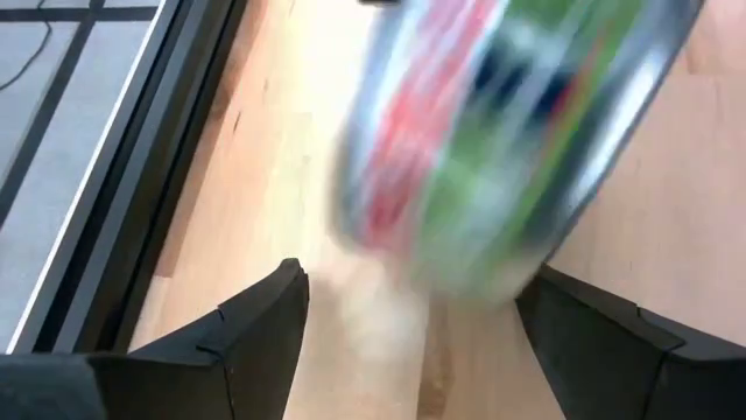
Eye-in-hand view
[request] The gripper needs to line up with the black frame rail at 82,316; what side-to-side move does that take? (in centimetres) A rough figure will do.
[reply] 10 left
